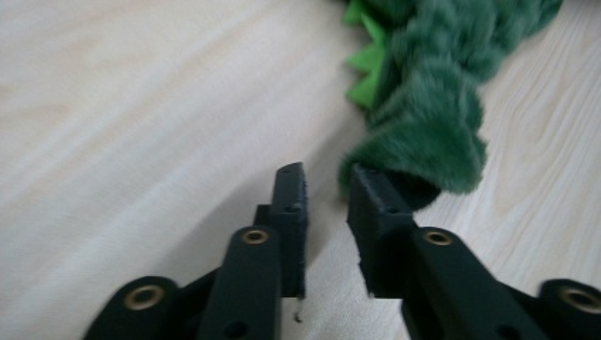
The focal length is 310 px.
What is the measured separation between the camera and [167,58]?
140mm

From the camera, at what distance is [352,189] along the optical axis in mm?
97

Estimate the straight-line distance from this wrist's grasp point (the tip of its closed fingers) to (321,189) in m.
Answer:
0.02

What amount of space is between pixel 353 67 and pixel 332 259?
9.7 cm

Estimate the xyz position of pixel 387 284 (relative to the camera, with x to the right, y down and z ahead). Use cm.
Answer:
(2.2, 2.8, 7.6)

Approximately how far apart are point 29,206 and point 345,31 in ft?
0.53

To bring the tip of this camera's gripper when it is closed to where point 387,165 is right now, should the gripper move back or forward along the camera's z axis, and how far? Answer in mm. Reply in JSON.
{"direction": "back", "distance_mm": 21}

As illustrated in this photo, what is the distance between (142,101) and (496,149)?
0.564 feet

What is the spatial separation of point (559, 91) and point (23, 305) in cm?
27.5

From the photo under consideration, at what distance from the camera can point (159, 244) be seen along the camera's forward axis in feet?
0.37

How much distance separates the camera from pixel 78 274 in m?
0.10

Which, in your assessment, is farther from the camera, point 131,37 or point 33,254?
point 131,37

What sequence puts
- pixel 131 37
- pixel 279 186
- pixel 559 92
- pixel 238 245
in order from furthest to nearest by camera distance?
pixel 559 92 → pixel 131 37 → pixel 279 186 → pixel 238 245

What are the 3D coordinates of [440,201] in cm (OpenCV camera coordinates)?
(6.4, 1.4, 14.0)

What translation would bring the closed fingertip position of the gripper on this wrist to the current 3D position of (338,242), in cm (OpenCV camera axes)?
(0.6, 2.2, 1.1)

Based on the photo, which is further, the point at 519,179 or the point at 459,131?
the point at 519,179

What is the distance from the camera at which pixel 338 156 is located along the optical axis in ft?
0.45

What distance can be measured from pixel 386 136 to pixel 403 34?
0.165ft

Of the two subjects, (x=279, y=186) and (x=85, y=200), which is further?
(x=85, y=200)

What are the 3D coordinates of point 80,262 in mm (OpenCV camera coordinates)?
(-76, 32, 105)

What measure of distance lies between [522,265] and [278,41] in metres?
0.16

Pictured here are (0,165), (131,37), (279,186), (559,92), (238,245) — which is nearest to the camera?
(238,245)

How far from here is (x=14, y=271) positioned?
0.329ft

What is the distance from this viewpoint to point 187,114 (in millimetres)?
132

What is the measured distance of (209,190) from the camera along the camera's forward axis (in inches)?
4.80

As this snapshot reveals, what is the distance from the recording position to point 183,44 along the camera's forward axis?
0.14 metres

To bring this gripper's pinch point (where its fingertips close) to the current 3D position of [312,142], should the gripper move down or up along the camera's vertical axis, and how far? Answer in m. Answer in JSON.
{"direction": "up", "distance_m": 0.020}
